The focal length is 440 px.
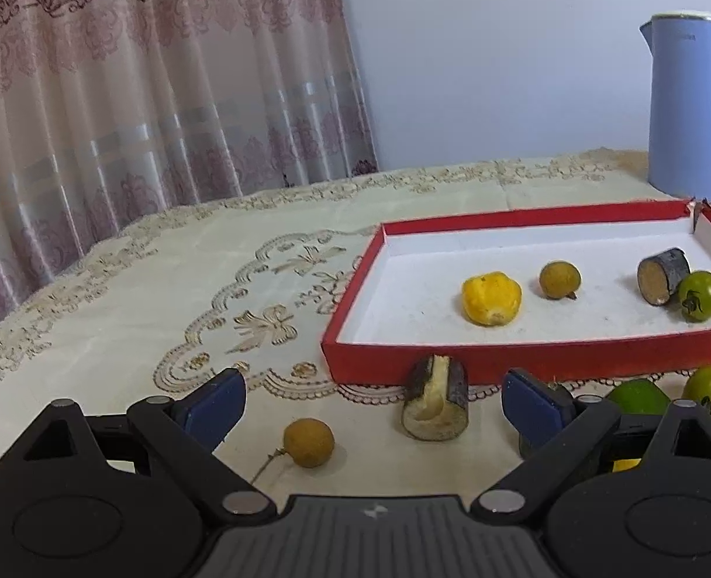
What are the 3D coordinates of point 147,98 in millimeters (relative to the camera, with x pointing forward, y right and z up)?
(871, -491, 436)

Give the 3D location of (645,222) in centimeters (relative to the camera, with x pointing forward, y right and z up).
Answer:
(34.1, 27.0, 5.9)

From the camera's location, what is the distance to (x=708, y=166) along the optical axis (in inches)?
14.76

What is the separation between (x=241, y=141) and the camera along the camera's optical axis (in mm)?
1049

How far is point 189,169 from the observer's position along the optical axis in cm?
103.1

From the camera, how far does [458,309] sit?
12.60 inches

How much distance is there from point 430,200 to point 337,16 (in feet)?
3.38

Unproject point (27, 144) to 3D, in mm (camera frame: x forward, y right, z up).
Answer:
(664, -668, 279)

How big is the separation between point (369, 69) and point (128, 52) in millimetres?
779

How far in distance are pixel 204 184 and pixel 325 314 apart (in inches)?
33.75

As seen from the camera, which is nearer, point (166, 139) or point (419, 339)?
point (419, 339)

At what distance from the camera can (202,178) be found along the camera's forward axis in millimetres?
1065

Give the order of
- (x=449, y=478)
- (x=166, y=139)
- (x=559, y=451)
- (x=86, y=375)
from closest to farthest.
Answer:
(x=559, y=451)
(x=449, y=478)
(x=86, y=375)
(x=166, y=139)

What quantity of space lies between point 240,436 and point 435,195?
1.337 ft

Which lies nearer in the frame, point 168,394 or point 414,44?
point 168,394

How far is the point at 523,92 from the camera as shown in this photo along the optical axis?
1090 millimetres

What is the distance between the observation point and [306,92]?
123.5cm

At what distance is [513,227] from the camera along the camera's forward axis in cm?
38.1

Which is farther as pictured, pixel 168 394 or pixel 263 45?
pixel 263 45

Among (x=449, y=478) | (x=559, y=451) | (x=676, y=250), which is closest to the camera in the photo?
(x=559, y=451)

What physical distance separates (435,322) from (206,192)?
36.73 inches

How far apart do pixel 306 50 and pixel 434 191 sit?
35.23 inches

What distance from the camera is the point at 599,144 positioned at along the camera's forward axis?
3.467 ft
